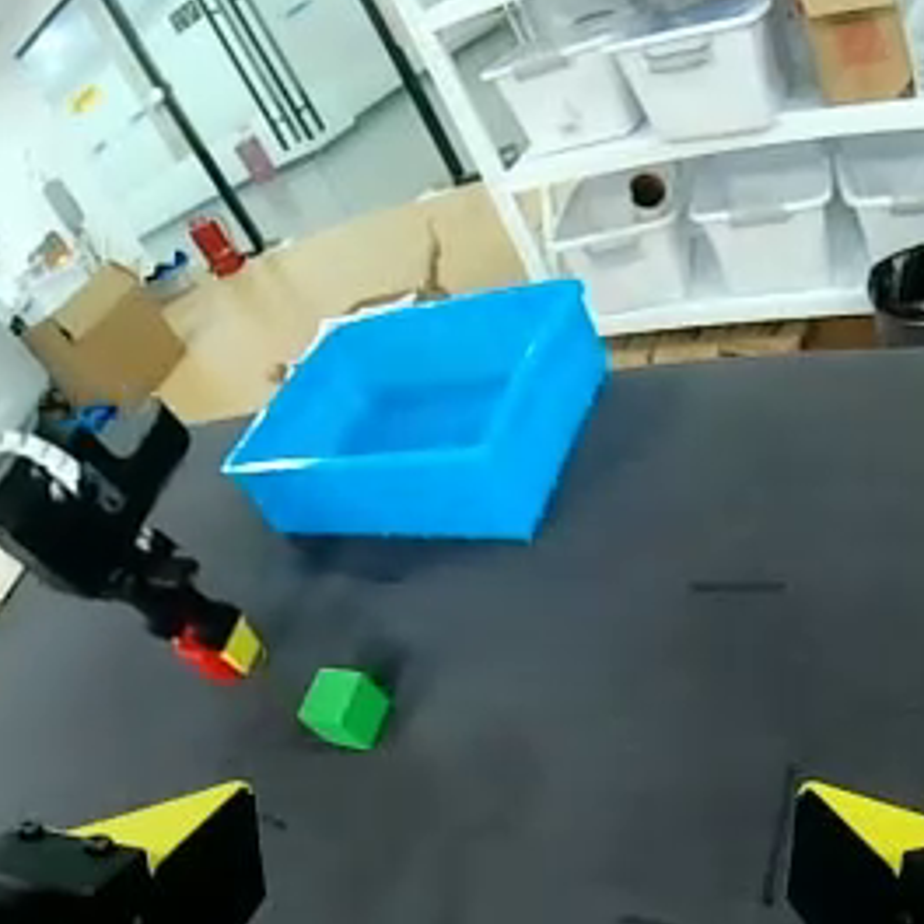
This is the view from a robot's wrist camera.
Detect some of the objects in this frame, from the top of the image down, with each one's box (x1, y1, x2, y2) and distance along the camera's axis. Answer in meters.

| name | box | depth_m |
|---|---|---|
| clear plastic storage box | [483, 35, 640, 150] | 1.300 |
| clear plastic storage box | [690, 144, 833, 294] | 1.345 |
| clear plastic storage box | [553, 168, 690, 315] | 1.528 |
| cardboard box | [24, 262, 186, 406] | 2.902 |
| blue plastic bin | [224, 280, 606, 539] | 0.529 |
| green cube | [298, 668, 392, 749] | 0.347 |

